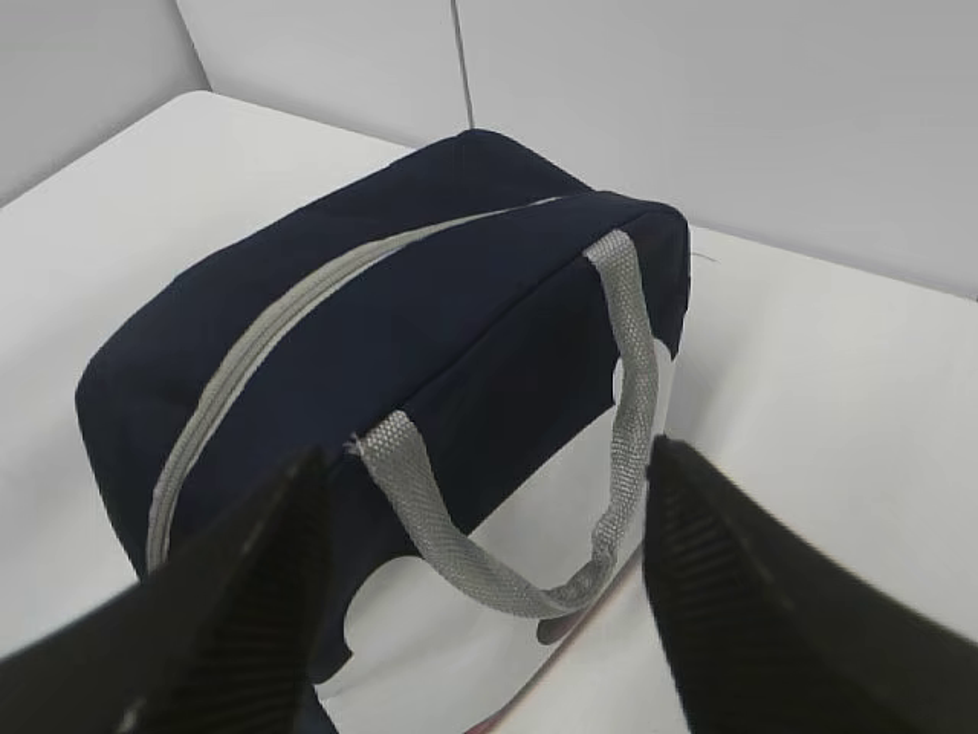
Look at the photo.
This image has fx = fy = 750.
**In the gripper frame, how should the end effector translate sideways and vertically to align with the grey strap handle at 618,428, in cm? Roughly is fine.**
6 cm right and 9 cm down

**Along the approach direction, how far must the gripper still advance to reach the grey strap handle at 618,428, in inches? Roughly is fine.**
~7 in

